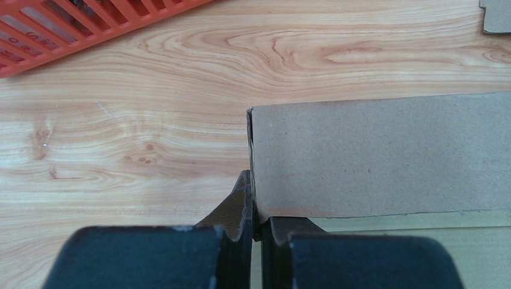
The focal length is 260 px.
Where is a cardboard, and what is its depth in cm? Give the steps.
Position in the image: (399, 156)
Opposite edges: (378, 100), (385, 214)
Size in the image = √((385 - 378)² + (214 - 100)²) = 114 px
Physical size ≈ 4.4 cm
Distance = focal length · physical size / size in the image = 260 · 4.4 / 114 = 10.0 cm
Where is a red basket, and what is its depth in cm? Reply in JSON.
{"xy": [50, 28], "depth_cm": 18.7}
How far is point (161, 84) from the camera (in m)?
0.215
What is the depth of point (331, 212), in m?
0.091
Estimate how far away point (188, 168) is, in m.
0.196
